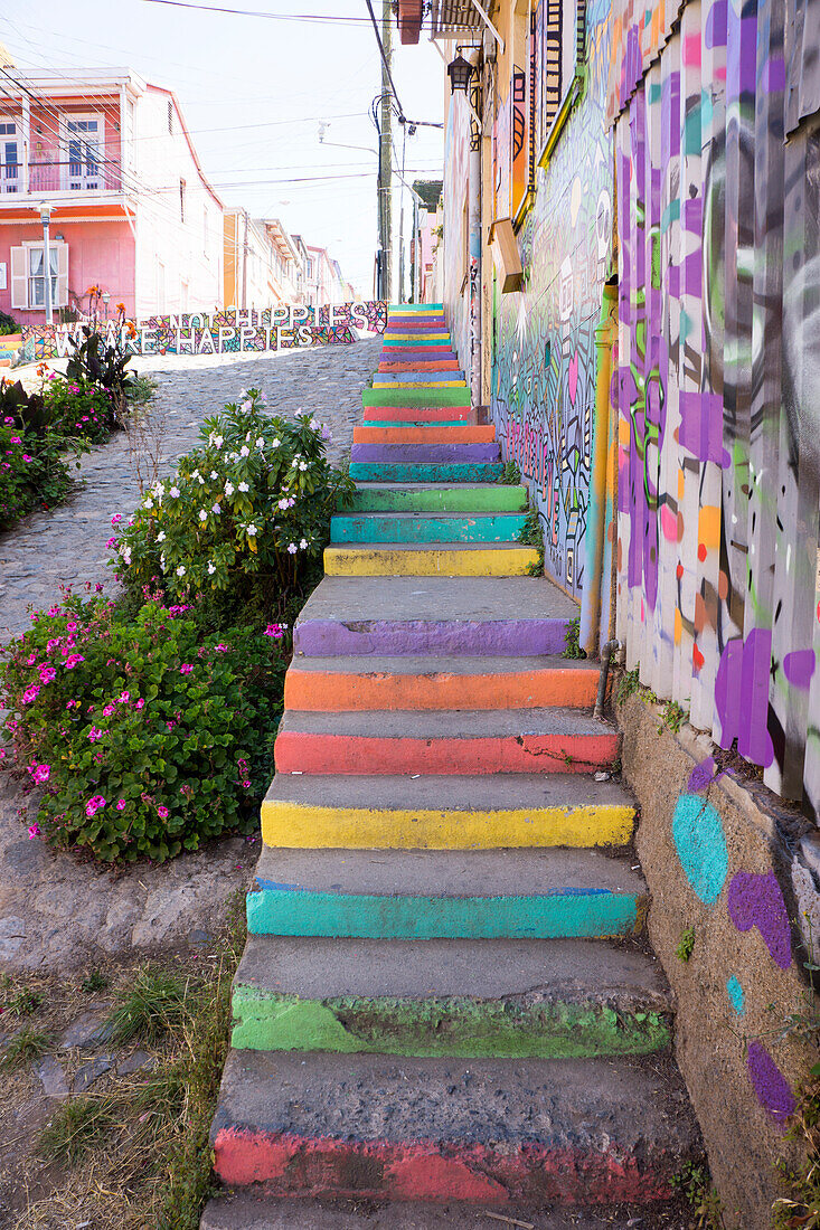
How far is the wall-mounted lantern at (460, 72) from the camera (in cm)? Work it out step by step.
Edge pixels: (460, 55), (460, 90)
Physical size ≈ 35.5 cm
Apparent size = 90 − 55 = 35 px
Focal length ≈ 770 px
Depth = focal length × physical size ÷ apparent size = 770 × 35.5 ÷ 35 = 781.0 cm
